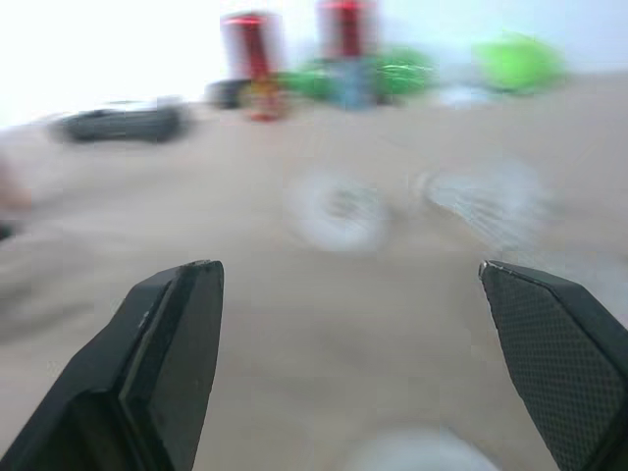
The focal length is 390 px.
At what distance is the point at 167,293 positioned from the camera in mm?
71

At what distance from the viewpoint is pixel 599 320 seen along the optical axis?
0.217 ft

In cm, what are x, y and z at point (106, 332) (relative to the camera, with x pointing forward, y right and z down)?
(6.2, -3.5, 1.6)

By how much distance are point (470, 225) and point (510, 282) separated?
197 mm

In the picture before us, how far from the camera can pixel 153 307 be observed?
0.067m

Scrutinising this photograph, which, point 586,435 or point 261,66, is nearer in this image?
point 586,435

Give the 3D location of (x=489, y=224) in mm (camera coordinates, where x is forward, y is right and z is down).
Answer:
(269, 120, -8)

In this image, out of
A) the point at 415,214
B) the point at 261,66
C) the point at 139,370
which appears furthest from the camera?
the point at 261,66

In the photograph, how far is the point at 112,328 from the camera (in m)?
0.063

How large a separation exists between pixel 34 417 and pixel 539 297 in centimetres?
8.8

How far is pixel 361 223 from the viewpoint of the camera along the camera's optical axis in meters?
0.292

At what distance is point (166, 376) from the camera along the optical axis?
61mm

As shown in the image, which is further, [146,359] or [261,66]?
[261,66]

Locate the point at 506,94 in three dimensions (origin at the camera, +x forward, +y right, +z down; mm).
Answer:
(513, 254, -189)

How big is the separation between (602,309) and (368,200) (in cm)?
25.0

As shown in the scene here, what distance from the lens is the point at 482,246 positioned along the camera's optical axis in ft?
0.827

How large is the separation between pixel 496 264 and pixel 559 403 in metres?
0.036

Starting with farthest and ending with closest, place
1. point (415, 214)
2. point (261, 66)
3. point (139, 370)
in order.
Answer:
point (261, 66), point (415, 214), point (139, 370)

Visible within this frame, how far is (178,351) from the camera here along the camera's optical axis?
0.065 metres

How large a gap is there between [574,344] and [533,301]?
0.014m

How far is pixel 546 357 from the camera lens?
7.4 centimetres

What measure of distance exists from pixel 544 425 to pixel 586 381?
17mm
